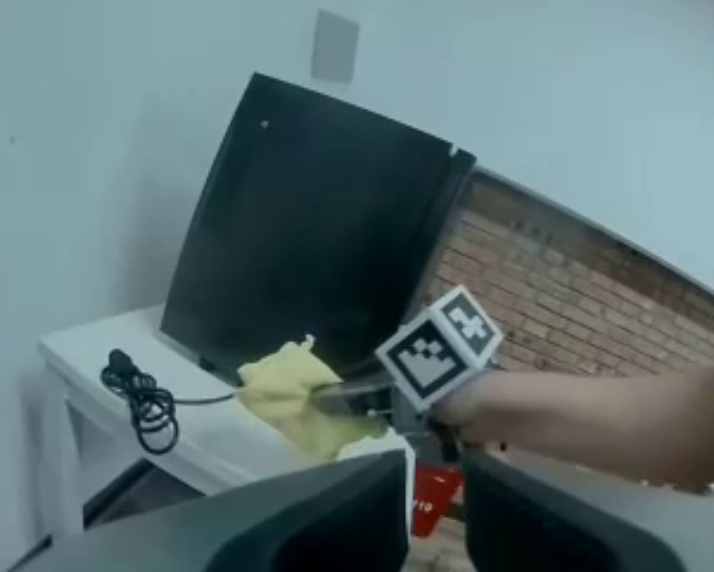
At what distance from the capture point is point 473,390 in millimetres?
287

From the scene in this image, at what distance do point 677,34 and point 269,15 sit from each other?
152.4 cm

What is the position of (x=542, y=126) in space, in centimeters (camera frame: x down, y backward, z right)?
(-55.7, -105.7, 62.2)

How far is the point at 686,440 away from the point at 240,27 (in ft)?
3.44

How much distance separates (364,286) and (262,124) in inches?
11.58

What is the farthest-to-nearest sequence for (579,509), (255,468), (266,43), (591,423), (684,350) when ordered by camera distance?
1. (684,350)
2. (266,43)
3. (255,468)
4. (591,423)
5. (579,509)

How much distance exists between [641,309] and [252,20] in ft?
5.56

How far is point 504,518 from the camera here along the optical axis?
82mm

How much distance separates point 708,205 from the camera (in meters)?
0.96

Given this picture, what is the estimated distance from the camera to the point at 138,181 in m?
0.68

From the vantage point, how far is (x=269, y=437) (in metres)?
0.51

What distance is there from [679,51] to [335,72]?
1.36m

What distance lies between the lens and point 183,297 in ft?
1.95

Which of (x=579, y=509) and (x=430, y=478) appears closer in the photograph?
(x=579, y=509)

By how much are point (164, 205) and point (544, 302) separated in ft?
4.25

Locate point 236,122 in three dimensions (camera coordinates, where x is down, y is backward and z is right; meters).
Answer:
(-0.255, -0.541, -0.199)

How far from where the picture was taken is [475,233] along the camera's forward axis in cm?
130.0

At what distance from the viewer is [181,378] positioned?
55.7cm

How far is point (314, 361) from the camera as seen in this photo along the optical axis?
0.39 meters

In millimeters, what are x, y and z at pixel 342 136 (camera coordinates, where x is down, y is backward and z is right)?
(-214, -496, -25)

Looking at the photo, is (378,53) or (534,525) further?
(378,53)

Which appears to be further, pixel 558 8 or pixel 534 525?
pixel 558 8

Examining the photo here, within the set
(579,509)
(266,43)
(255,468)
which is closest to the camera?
(579,509)
